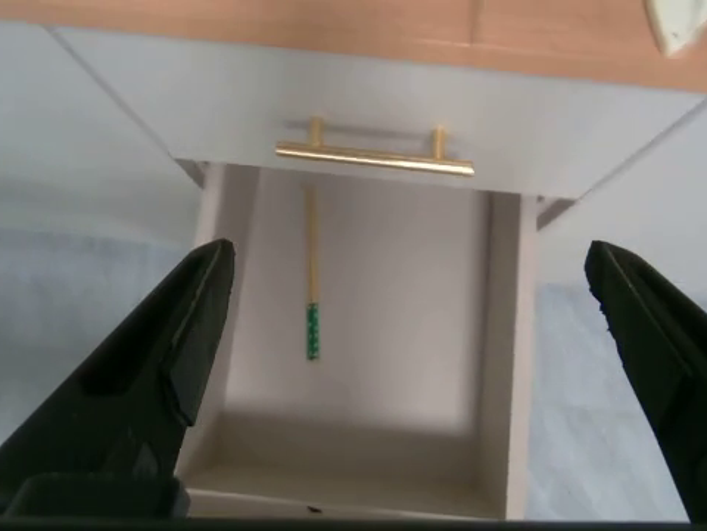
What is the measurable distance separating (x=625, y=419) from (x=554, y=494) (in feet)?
0.69

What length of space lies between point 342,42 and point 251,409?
489 millimetres

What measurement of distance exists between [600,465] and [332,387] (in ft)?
2.15

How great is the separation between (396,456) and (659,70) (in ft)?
1.68

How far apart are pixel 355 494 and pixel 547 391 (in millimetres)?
570

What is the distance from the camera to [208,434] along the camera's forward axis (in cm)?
58.0

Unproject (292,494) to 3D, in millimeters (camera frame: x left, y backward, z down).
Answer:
(65, -524, 247)

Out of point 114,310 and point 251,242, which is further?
point 114,310

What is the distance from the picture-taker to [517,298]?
494 mm

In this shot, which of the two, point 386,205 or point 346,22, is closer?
point 346,22

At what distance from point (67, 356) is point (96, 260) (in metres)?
0.20

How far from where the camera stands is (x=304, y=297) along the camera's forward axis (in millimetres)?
643

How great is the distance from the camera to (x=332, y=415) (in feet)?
2.04

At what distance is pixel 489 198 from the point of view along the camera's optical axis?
2.115 ft

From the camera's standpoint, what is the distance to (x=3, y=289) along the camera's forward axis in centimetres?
104.1

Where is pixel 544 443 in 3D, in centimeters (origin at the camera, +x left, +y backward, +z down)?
(-38.2, -94.7, 35.6)

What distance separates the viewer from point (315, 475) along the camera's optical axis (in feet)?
1.96

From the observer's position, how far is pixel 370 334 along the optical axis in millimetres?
634

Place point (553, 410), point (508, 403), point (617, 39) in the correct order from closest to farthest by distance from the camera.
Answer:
point (617, 39) < point (508, 403) < point (553, 410)

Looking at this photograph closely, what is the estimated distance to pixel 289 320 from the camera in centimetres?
63.9

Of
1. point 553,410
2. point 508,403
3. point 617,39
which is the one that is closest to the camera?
point 617,39

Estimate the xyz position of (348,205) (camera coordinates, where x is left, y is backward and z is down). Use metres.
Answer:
(0.006, -0.655, -0.081)

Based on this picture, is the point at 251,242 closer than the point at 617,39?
No
